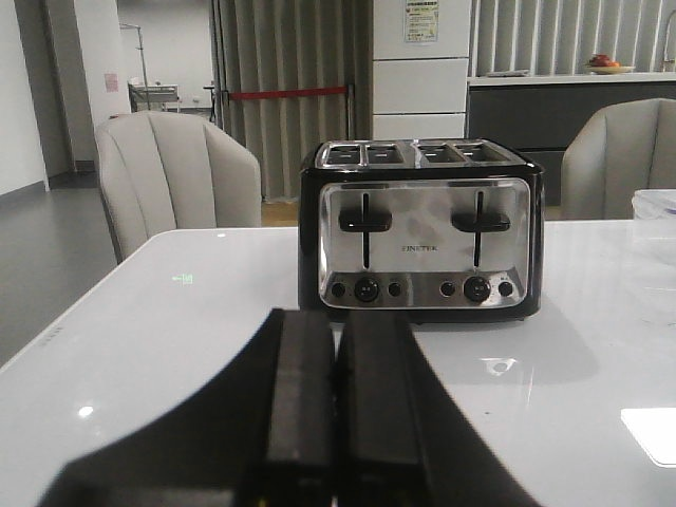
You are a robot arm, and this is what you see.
> For this image, determine the depth of the surface at column 594, row 289.
65.4 centimeters.
> Is the surface at column 402, row 380 at less than 7 centimeters from the camera? True or false?
False.
> the depth at the surface at column 120, row 463?
6.4 centimeters.
